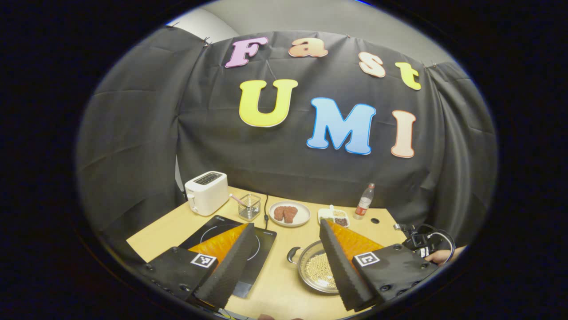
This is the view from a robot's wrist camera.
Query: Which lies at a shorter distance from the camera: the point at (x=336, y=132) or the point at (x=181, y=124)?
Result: The point at (x=336, y=132)
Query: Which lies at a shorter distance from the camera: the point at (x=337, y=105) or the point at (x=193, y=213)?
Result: The point at (x=193, y=213)
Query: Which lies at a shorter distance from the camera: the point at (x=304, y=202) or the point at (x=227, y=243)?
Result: The point at (x=227, y=243)
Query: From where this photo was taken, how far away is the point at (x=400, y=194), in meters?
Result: Approximately 0.684 meters
